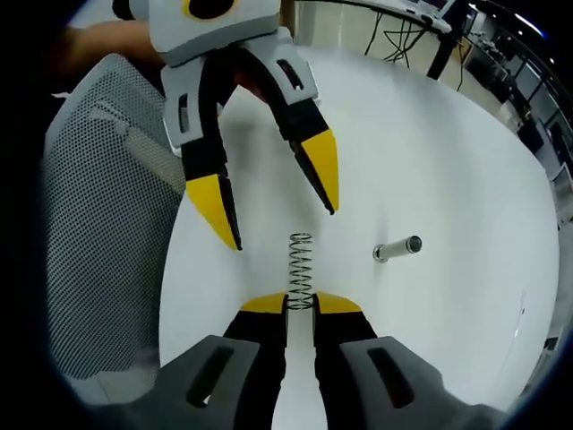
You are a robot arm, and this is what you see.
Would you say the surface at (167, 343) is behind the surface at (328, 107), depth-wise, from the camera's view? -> no
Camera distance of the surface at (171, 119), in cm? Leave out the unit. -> 8.6
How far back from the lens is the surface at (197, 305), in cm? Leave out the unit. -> 14.6
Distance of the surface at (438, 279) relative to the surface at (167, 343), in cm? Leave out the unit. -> 29.2
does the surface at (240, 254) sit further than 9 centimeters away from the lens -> yes
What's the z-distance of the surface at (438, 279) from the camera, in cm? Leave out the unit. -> 14.4
